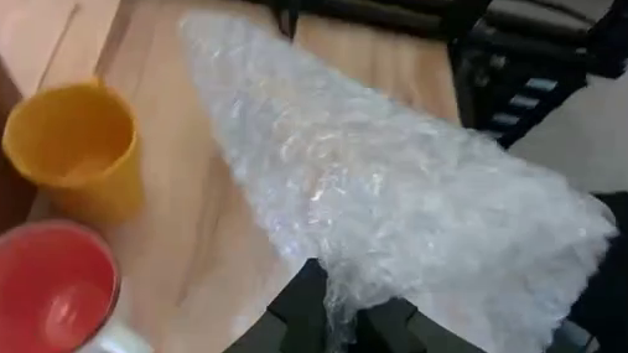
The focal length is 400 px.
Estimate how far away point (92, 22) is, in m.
0.46
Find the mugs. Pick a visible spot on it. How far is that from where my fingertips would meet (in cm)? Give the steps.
Where the fingertips would meet: pixel (329, 276), depth: about 11.0 cm
Mugs: pixel (72, 146), depth: about 35.8 cm
Forward = object depth - fingertip depth = 35.8 - 11.0 = 24.8 cm
Right of the fingertips: about -20.8 cm
Down from the fingertips: about -7.2 cm
Distance = sqrt(forward^2 + right^2 + down^2) = sqrt(24.8^2 + (-20.8)^2 + (-7.2)^2) = 33.2 cm
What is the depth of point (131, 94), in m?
0.43
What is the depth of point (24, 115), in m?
0.30
